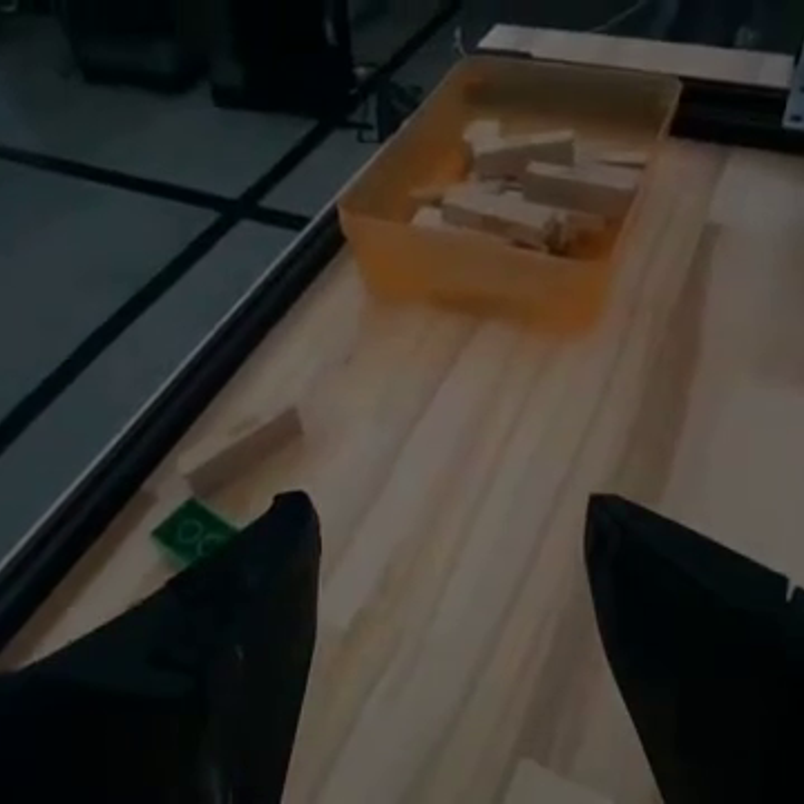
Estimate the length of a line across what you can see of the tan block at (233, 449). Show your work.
Actual span ≈ 7.4 cm
Edges: (185, 481), (296, 410)
Apparent span = √((296 − 185)² + (481 − 410)²) = 132 px
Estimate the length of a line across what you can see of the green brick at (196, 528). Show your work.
Actual span ≈ 2.9 cm
Edges: (172, 553), (213, 512)
Apparent span = √((213 − 172)² + (553 − 512)²) = 58 px
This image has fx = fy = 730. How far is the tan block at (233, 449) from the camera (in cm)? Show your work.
Distance from the camera = focal length × actual span / apparent span = 730 × 7.4 / 132 = 40.9 cm
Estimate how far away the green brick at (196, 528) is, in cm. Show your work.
Distance from the camera = focal length × actual span / apparent span = 730 × 2.9 / 58 = 36.5 cm
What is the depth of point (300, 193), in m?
2.108
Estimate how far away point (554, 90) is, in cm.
62.1
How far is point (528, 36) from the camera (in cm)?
77.8
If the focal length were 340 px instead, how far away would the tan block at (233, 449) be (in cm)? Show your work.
Distance from the camera = focal length × actual span / apparent span = 340 × 7.4 / 132 = 19.1 cm
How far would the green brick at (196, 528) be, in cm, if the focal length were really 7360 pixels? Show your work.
Distance from the camera = focal length × actual span / apparent span = 7360 × 2.9 / 58 = 368.0 cm
